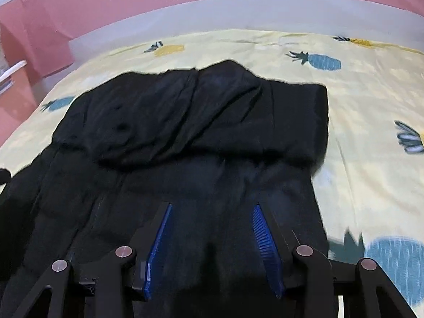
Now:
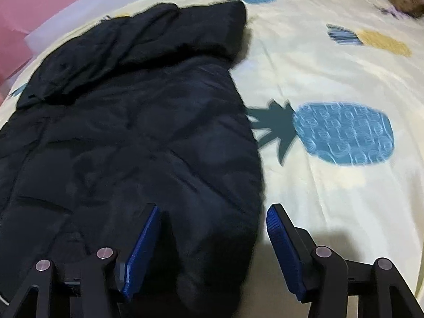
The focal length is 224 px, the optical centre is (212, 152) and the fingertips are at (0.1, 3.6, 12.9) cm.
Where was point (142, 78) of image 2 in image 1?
[217, 177]
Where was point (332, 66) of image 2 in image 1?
[400, 187]
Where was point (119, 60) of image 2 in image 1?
[190, 142]
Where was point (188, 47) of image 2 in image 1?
[277, 154]
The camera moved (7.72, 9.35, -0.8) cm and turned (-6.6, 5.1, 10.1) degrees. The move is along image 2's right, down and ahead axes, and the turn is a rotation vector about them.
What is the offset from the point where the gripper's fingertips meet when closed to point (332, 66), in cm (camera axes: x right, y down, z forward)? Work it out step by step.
Match in image 1: (400, 187)
Lens distortion: too large to triangulate
Depth by eye ~ 25.4 cm
Right of the camera ~ 16.3 cm
Down from the camera ~ -11.7 cm
From the fingertips = (right, down, depth) - fingertips = (16.3, -11.7, 25.4) - (0.1, 3.6, 12.9) = (16.2, -15.3, 12.5) cm
Is that point where the fingertips would close? no
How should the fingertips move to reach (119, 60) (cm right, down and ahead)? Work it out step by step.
Match in image 1: (190, 142)
Lens distortion: too large to triangulate
Depth by eye ~ 27.7 cm
Right of the camera ~ -13.1 cm
Down from the camera ~ -13.1 cm
From the fingertips = (right, down, depth) - fingertips = (-13.1, -13.1, 27.7) - (0.1, 3.6, 12.9) = (-13.2, -16.7, 14.8) cm
Is that point where the fingertips would close? no
